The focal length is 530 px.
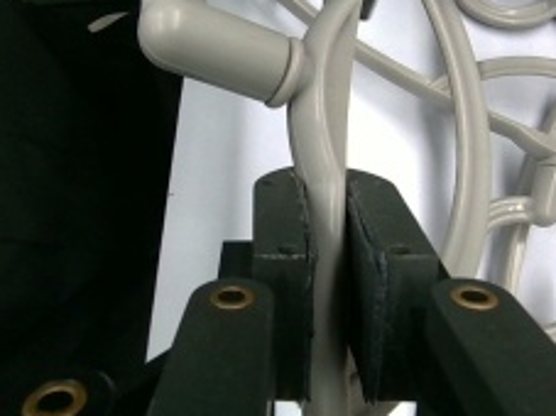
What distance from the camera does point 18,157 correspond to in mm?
280

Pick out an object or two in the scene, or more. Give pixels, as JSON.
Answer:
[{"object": "lifted hanger", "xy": [319, 118]}]

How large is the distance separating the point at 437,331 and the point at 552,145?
0.625ft

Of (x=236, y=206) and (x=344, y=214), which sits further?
(x=236, y=206)

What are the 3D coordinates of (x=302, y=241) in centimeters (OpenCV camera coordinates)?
(0.4, 0.5, 7.7)

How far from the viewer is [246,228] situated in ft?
0.810

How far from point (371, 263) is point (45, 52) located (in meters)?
0.307

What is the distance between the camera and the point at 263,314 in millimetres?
67

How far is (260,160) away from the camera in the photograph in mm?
257

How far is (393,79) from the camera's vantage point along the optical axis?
247mm

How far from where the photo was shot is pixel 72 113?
31.5cm

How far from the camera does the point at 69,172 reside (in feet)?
0.989

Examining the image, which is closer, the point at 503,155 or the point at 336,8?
the point at 336,8

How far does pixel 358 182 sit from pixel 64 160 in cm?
24.7

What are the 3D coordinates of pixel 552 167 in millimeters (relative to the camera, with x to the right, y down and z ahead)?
(116, -17, 224)

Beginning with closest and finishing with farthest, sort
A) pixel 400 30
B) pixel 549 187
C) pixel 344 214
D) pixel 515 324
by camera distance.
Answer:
pixel 515 324 < pixel 344 214 < pixel 549 187 < pixel 400 30

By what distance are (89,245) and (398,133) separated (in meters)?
0.184

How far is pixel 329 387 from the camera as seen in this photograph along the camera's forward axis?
3.40 inches
